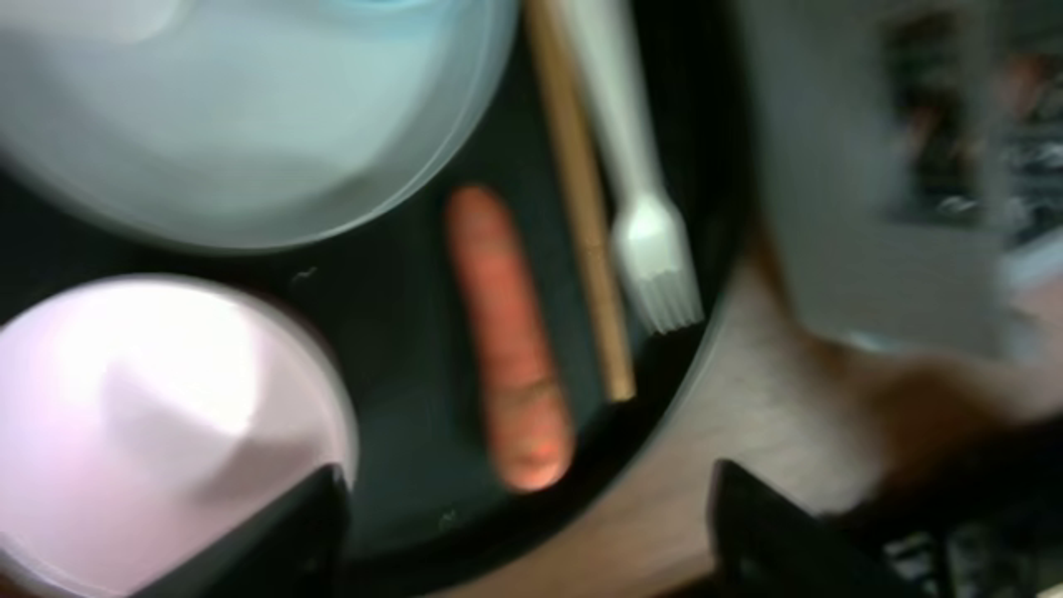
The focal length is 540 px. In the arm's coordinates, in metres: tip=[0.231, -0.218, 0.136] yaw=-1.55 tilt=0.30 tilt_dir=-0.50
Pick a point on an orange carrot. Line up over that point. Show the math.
Orange carrot: pixel (525, 412)
Spot straight below the gripper: (483, 328)
Error right in the picture ≈ 0.015 m
Error up in the picture ≈ -0.032 m
Picture right, in the arm's axes = (cos(yaw), sin(yaw)) = (cos(-1.55), sin(-1.55)) = (0.021, -1.000)
Picture up, in the arm's axes = (-sin(yaw), cos(yaw)) = (1.000, 0.021)
Move = error right * picture right + error up * picture up = 0.015 * (0.021, -1.000) + (-0.032) * (1.000, 0.021) = (-0.032, -0.016) m
Target = tip + move = (0.231, -0.218) + (-0.032, -0.016) = (0.199, -0.234) m
Distance to move = sqrt((-0.032)^2 + (-0.016)^2) = 0.036 m
Already lined up (within 0.02 m)? 0.036 >= 0.02, so no
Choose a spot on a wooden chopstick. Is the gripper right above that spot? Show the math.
Wooden chopstick: pixel (573, 148)
Spot straight below the gripper: (483, 328)
Error right in the picture ≈ 0.037 m
Error up in the picture ≈ 0.070 m
Picture right, in the arm's axes = (cos(yaw), sin(yaw)) = (cos(-1.55), sin(-1.55)) = (0.021, -1.000)
Picture up, in the arm's axes = (-sin(yaw), cos(yaw)) = (1.000, 0.021)
Move = error right * picture right + error up * picture up = 0.037 * (0.021, -1.000) + 0.070 * (1.000, 0.021) = (0.071, -0.036) m
Target = tip + move = (0.231, -0.218) + (0.071, -0.036) = (0.302, -0.254) m
Distance to move = sqrt(0.071^2 + (-0.036)^2) = 0.080 m
Lined up (within 0.02 m)? 0.080 >= 0.02, so no
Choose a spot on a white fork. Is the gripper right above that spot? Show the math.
White fork: pixel (651, 248)
Spot straight below the gripper: (483, 328)
Error right in the picture ≈ 0.073 m
Error up in the picture ≈ 0.029 m
Picture right, in the arm's axes = (cos(yaw), sin(yaw)) = (cos(-1.55), sin(-1.55)) = (0.021, -1.000)
Picture up, in the arm's axes = (-sin(yaw), cos(yaw)) = (1.000, 0.021)
Move = error right * picture right + error up * picture up = 0.073 * (0.021, -1.000) + 0.029 * (1.000, 0.021) = (0.031, -0.072) m
Target = tip + move = (0.231, -0.218) + (0.031, -0.072) = (0.262, -0.290) m
Distance to move = sqrt(0.031^2 + (-0.072)^2) = 0.078 m
Lined up (within 0.02 m)? 0.078 >= 0.02, so no
